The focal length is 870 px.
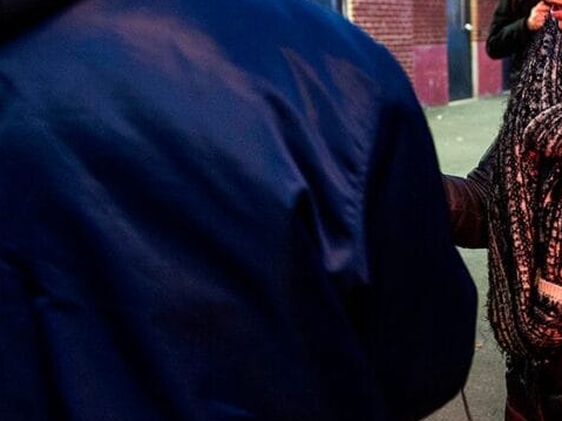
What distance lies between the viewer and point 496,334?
183cm

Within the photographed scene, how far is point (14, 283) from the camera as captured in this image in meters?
1.03

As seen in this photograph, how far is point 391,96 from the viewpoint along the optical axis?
39.3 inches

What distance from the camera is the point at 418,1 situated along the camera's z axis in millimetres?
14570

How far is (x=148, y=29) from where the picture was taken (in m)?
0.96

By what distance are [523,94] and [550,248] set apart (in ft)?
1.23

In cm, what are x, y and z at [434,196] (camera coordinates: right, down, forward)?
(19, -2, 109)

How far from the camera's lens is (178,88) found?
0.95m

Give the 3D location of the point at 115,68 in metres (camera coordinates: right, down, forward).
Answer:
(-0.17, -0.15, 0.95)

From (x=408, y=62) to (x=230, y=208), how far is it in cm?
1355

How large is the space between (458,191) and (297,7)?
106 centimetres

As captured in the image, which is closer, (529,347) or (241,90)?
(241,90)

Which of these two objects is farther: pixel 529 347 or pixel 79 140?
pixel 529 347

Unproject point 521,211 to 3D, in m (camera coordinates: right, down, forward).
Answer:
(0.48, 0.00, 1.71)

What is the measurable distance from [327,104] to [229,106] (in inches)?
4.3

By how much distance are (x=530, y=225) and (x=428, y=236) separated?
692 mm

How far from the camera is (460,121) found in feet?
44.4

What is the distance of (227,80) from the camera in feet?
3.10

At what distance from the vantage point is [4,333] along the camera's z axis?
3.44 feet

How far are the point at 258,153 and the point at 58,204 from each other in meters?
0.22
